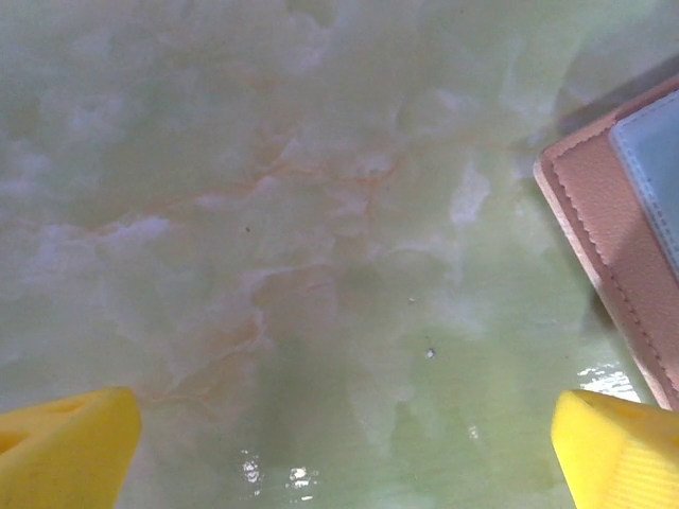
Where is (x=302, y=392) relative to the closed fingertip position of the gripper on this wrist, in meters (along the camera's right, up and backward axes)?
(-0.010, -0.005, -0.009)

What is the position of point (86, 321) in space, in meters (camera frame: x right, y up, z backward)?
(-0.065, -0.017, -0.107)

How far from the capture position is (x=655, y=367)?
0.309ft

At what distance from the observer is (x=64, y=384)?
0.107 metres

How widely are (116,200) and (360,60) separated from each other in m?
0.071

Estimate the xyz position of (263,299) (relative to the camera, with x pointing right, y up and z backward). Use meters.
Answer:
(-0.019, -0.011, -0.104)

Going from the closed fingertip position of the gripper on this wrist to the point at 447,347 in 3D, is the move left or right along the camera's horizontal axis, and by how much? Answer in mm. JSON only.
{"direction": "right", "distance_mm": 25}

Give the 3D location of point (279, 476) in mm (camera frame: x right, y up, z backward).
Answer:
(-15, -56, -105)

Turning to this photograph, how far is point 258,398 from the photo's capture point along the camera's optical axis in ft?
0.343

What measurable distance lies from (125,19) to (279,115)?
0.154 feet

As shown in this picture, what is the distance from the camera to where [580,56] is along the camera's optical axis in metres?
0.099

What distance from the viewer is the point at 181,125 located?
0.105 meters

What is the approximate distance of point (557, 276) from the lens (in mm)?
100

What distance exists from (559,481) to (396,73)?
0.354ft

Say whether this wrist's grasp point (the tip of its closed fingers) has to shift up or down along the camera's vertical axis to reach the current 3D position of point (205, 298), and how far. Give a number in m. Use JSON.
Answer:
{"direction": "up", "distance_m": 0.019}

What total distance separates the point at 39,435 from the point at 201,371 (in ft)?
0.136

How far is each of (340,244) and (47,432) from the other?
0.067 metres

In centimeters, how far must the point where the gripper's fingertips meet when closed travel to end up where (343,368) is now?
0.8

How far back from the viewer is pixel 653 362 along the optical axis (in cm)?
9.4

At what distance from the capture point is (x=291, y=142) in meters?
0.103

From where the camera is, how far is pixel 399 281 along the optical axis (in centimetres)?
10.2

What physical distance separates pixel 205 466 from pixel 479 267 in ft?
0.280
